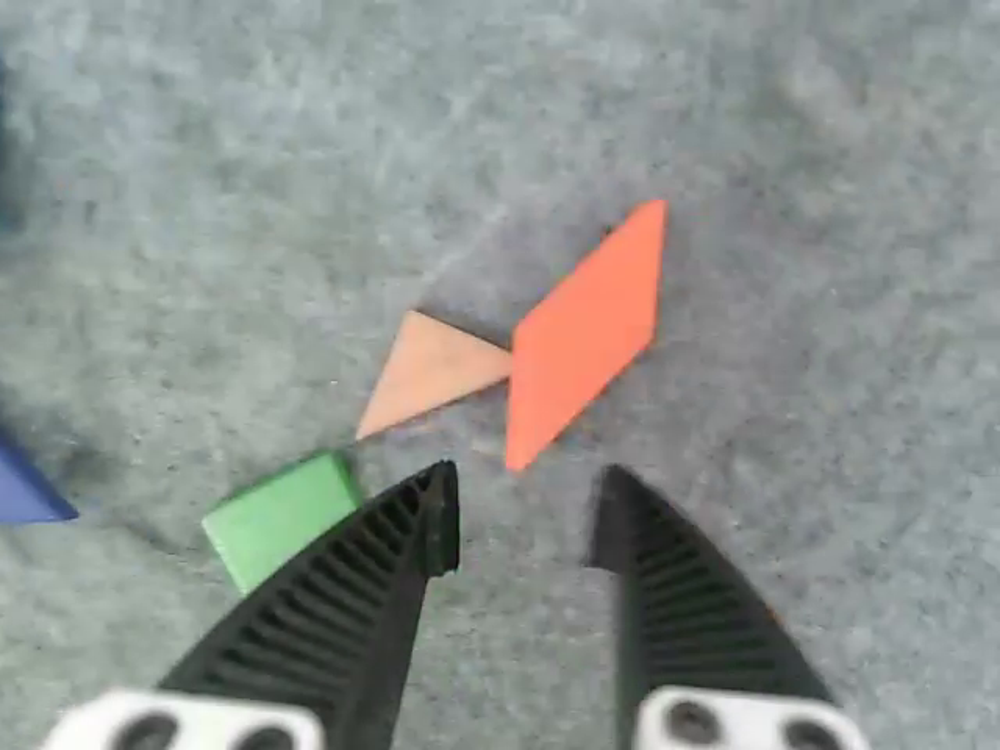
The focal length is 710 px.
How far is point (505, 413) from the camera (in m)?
0.187
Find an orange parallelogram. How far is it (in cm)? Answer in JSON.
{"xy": [586, 332], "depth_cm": 17.7}
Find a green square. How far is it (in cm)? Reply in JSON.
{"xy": [283, 517], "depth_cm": 17.5}
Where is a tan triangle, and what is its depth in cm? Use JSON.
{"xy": [430, 377], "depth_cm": 18.1}
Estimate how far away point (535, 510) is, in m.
0.191
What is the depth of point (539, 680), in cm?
19.8
